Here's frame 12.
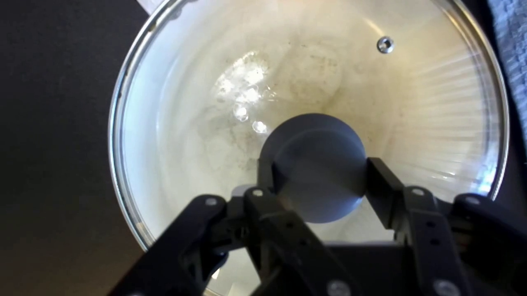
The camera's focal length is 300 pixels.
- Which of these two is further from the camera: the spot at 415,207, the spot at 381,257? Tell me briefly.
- The spot at 415,207 sits farther back.
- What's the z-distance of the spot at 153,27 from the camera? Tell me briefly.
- Approximately 19.8 centimeters.
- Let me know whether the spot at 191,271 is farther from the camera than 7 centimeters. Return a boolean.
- True
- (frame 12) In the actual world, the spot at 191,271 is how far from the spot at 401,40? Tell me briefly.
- My estimate is 20.4 centimeters.
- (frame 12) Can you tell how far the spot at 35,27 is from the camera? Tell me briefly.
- I'd say 27.3 centimeters.
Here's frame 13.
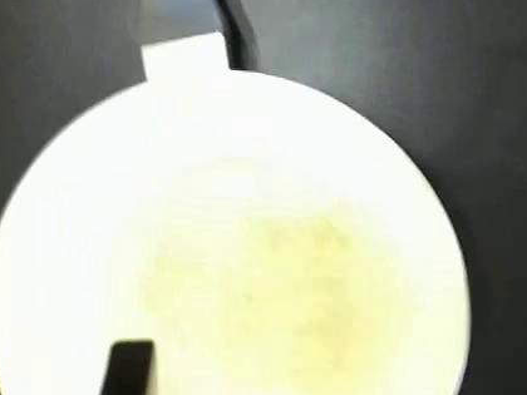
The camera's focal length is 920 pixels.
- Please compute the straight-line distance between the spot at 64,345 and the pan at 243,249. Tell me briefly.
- That's roughly 12.4 centimeters.
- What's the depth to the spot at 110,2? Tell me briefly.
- I'd say 56.5 centimeters.
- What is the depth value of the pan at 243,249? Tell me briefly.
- That's 56.1 centimeters.
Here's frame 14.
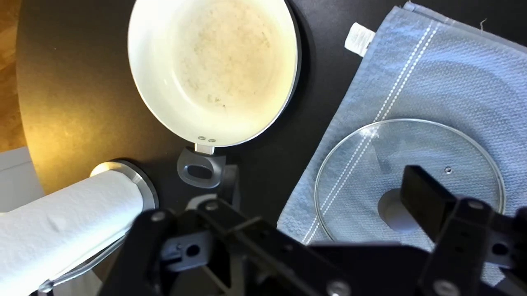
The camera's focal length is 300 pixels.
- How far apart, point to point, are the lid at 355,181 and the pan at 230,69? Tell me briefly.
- Around 27.2 centimeters, point to point.
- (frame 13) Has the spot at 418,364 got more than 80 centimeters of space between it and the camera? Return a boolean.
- False
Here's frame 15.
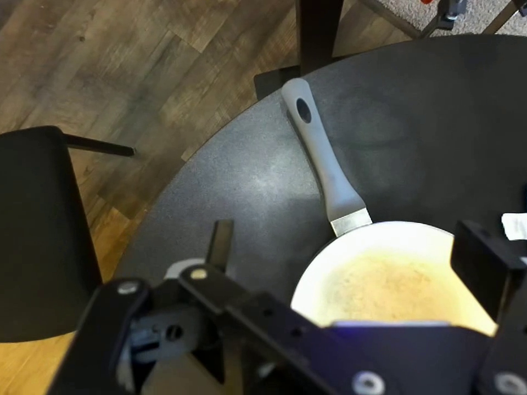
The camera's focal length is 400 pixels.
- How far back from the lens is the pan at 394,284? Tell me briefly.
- Somewhere near 53.6 centimeters.
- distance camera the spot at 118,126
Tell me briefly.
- It's about 133.2 centimeters away.
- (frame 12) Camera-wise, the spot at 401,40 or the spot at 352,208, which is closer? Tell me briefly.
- The spot at 352,208, I think.
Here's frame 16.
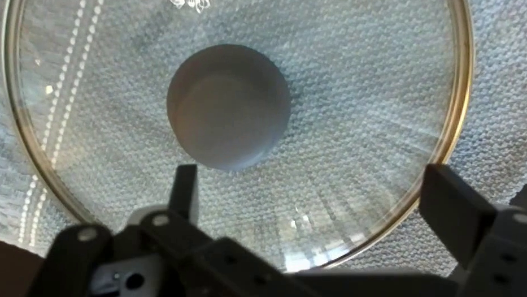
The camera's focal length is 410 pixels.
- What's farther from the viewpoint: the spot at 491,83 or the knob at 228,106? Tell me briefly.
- It would be the spot at 491,83.
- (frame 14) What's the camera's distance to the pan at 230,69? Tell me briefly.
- The pan at 230,69 sits about 49.7 centimeters away.
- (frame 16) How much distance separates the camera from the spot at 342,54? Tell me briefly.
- Depth: 23.9 centimeters.
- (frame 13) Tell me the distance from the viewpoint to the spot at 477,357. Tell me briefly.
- That's 55.7 centimeters.
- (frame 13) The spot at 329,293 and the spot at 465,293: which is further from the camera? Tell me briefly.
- The spot at 329,293 is further away.
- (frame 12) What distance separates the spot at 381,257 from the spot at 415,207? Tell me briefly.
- About 3.3 centimeters apart.
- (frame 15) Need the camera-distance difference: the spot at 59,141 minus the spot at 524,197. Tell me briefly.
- Roughly 36.3 centimeters.
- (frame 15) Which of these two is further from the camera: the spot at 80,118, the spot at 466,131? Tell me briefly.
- My answer is the spot at 80,118.
